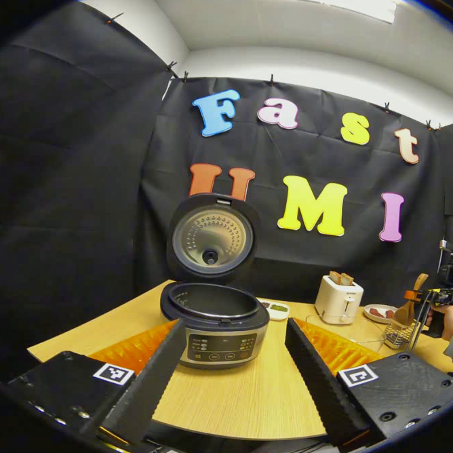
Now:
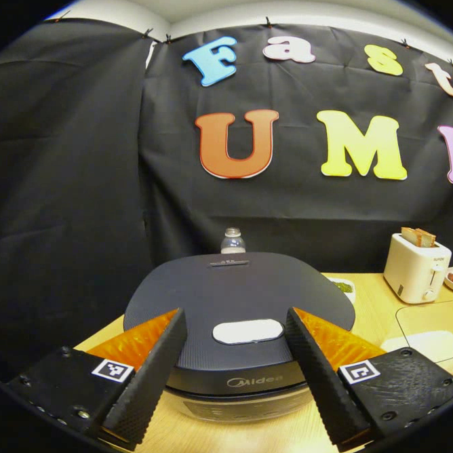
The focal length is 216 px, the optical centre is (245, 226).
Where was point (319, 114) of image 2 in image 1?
[285, 178]
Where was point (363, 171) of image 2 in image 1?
[309, 227]
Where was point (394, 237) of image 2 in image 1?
[323, 277]
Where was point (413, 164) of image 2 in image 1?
[351, 224]
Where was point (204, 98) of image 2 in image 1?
[201, 147]
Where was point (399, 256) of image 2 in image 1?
[325, 291]
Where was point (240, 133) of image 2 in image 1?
[222, 184]
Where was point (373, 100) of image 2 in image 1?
[333, 168]
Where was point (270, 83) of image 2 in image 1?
[255, 145]
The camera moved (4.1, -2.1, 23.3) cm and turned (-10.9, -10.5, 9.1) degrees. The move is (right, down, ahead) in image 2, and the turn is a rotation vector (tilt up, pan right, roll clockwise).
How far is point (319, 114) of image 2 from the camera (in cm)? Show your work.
Match in image 1: (285, 178)
Lens distortion: too large to triangulate
Depth by eye: about 64.1 cm
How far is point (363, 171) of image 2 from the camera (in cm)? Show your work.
Match in image 1: (309, 227)
Lens distortion: too large to triangulate
Depth by eye: about 64.8 cm
